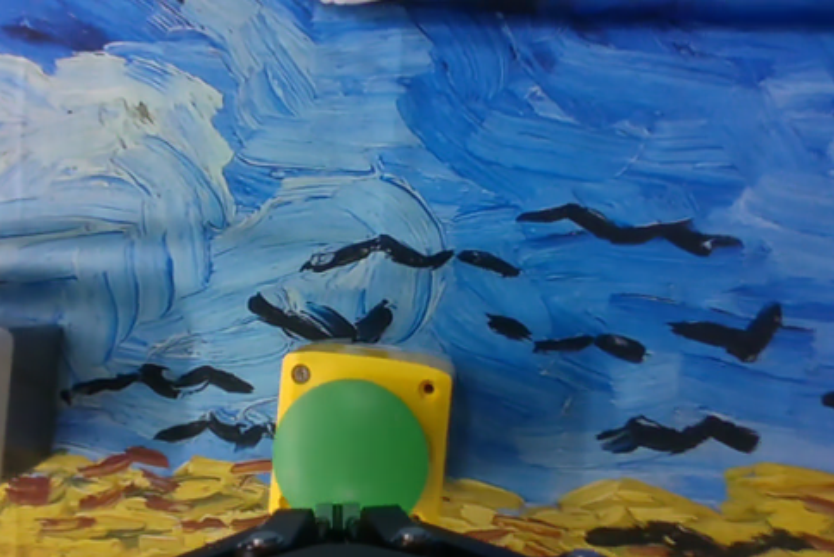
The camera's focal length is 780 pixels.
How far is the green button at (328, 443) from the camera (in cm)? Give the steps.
Actual span ≈ 5.8 cm
Endpoints: (275, 442), (426, 447)
Span in pixels = √((426 − 275)² + (447 − 442)²) = 151 px
Distance from the camera = focal length × actual span / span in pixels = 780 × 5.8 / 151 = 30.0 cm
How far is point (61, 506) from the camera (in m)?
0.40
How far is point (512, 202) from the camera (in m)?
0.36
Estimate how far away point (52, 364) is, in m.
0.39
